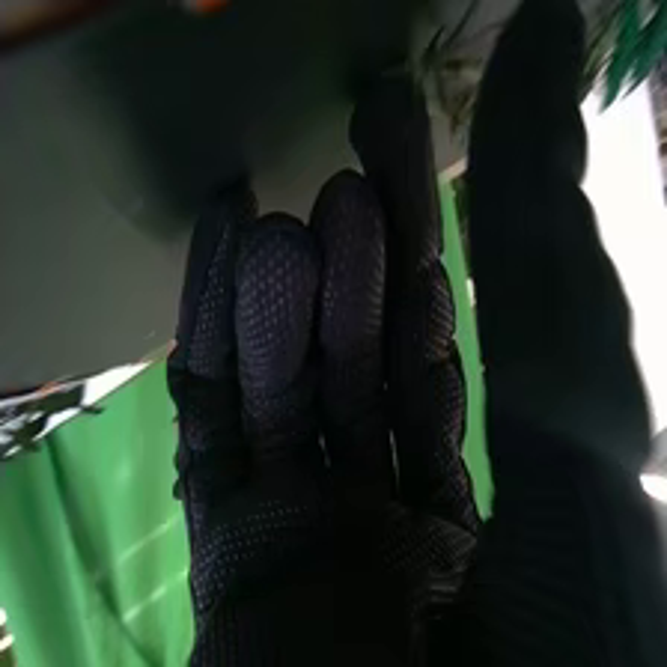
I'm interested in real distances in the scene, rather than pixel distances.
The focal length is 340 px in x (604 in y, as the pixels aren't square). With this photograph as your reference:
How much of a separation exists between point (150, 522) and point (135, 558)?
8.8cm

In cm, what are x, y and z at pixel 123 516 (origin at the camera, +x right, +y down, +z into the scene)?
(-79.2, 38.7, 123.9)

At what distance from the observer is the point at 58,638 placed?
1.19 metres

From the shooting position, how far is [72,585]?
3.913 feet

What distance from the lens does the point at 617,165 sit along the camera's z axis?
247.4cm

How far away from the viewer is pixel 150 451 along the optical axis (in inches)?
49.66

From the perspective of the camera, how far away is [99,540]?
121.8cm

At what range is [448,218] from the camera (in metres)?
1.49

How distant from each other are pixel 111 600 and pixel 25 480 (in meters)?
0.37

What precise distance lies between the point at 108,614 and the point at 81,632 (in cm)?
8.8

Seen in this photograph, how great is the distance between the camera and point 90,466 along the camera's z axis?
3.979 ft

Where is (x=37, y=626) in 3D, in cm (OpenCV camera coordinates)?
(-104.5, 58.0, 116.8)

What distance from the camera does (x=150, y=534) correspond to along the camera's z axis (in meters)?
1.26

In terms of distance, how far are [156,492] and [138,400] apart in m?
0.21

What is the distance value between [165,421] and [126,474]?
17.2 cm

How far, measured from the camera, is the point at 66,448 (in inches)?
47.09

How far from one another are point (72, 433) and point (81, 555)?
0.25 m

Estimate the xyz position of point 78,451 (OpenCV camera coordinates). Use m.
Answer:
(-0.932, 0.244, 1.204)
